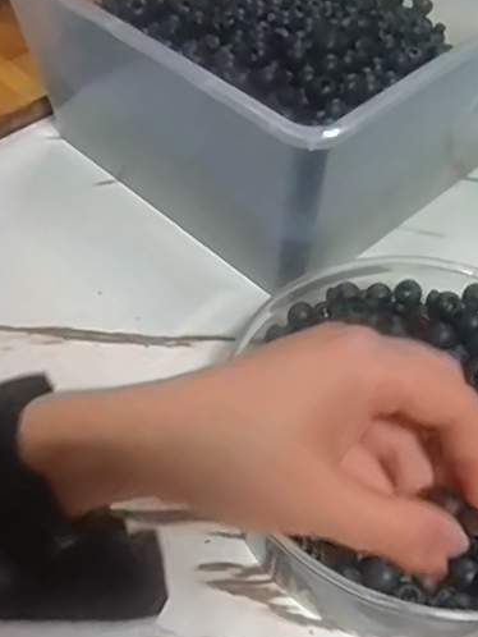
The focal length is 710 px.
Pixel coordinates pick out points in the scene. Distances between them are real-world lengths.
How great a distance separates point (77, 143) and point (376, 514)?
17.14 inches

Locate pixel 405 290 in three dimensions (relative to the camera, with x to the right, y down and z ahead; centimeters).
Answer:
(9.6, -1.5, 41.1)

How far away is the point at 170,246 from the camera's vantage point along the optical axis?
0.510 m

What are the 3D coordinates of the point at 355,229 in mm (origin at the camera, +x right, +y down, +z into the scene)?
(73, -55, 449)

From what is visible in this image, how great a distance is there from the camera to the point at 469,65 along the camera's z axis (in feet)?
1.326

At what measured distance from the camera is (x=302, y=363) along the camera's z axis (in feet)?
0.711

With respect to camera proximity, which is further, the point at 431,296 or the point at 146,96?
the point at 146,96

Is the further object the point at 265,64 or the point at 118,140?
the point at 118,140

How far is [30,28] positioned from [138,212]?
5.74 inches

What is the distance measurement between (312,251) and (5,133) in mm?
277

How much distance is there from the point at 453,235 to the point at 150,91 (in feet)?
0.759

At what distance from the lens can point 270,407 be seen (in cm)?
21.3

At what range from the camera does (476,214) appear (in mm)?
514

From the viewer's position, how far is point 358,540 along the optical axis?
0.224 meters

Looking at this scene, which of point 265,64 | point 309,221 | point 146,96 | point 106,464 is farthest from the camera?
point 146,96

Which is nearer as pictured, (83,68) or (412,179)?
(412,179)

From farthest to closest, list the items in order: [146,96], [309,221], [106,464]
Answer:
[146,96] → [309,221] → [106,464]

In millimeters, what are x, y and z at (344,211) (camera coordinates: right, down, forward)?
(61, -61, 415)

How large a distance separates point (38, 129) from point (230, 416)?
0.422 metres

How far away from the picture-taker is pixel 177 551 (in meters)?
0.342

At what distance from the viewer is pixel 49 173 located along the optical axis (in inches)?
21.13

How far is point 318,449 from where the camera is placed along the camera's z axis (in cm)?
21.3
